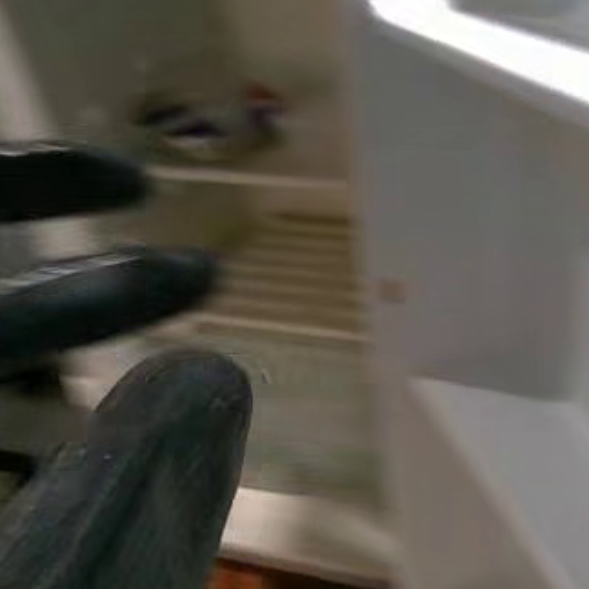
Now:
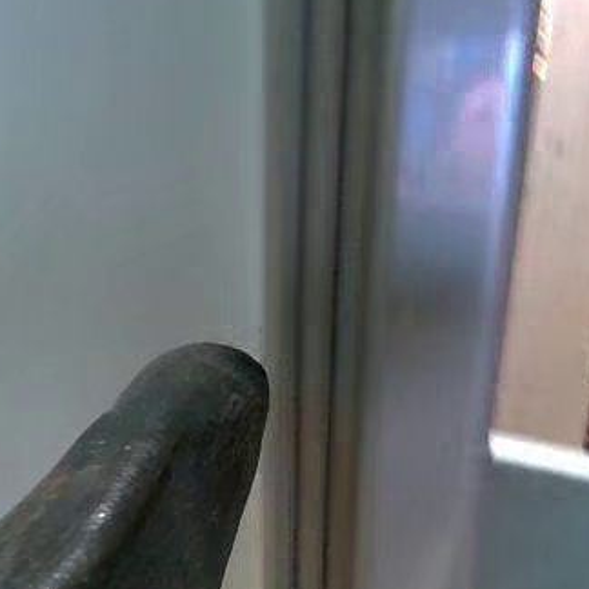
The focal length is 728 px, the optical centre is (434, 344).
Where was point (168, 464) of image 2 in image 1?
on the gripper
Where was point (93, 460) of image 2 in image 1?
on the gripper
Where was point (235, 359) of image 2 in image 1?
on the gripper
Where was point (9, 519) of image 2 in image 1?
on the gripper
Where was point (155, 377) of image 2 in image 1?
on the gripper
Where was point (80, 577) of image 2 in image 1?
on the gripper
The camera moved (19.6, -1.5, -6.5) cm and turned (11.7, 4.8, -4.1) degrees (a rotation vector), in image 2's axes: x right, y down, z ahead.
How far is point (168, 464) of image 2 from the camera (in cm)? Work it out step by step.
In image 1: it moves with the camera, so can't triangulate
Depth by eye ~ 6.9 cm
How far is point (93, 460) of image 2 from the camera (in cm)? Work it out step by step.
In image 1: it moves with the camera, so can't triangulate
Depth by eye ~ 6.7 cm
